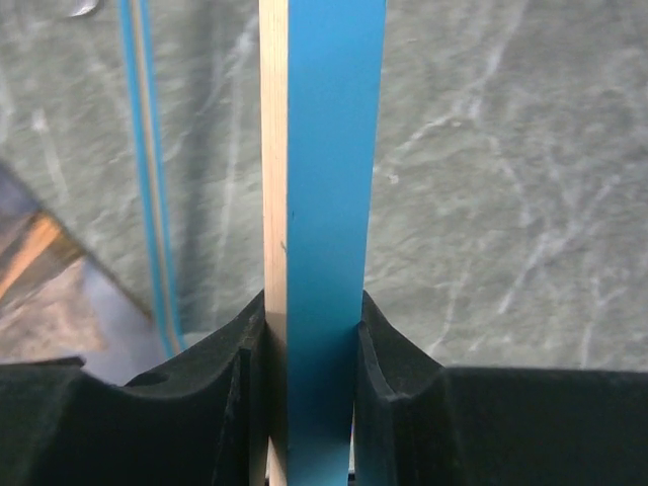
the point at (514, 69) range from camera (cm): 36.8
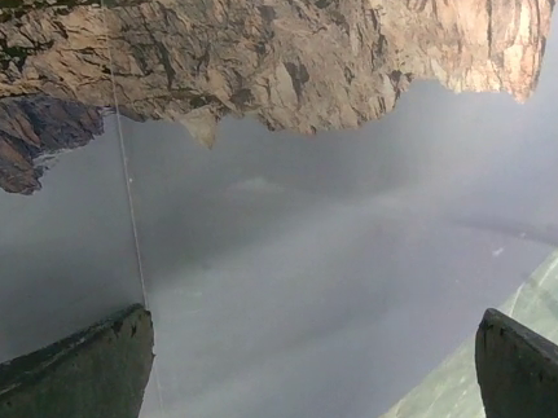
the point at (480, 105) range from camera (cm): 18.4
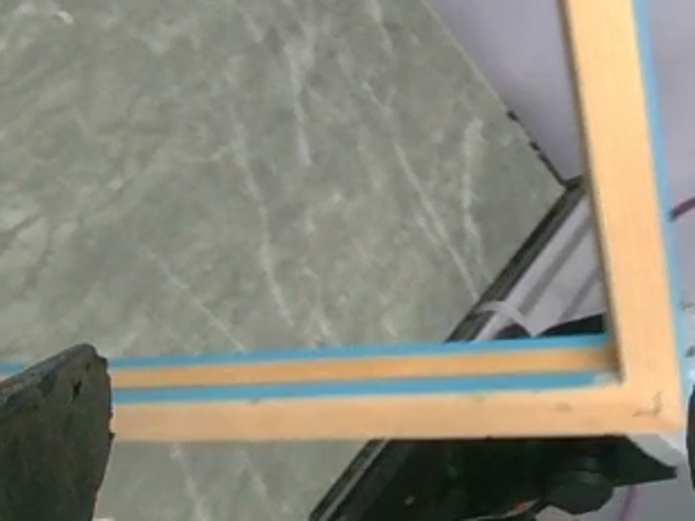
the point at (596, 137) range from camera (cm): 22.3
